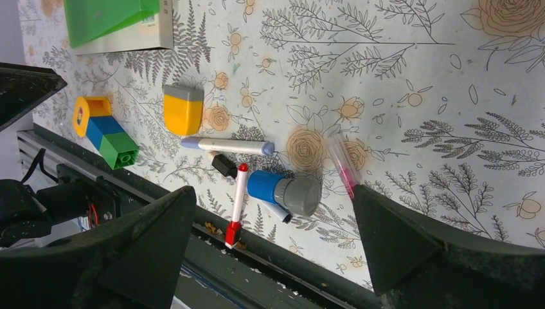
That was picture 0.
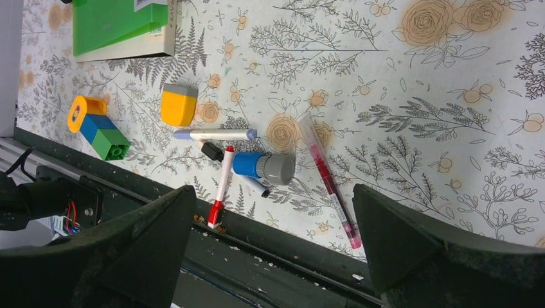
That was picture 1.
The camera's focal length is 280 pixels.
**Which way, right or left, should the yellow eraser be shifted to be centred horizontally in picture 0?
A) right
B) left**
A

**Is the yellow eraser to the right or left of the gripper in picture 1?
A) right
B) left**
B

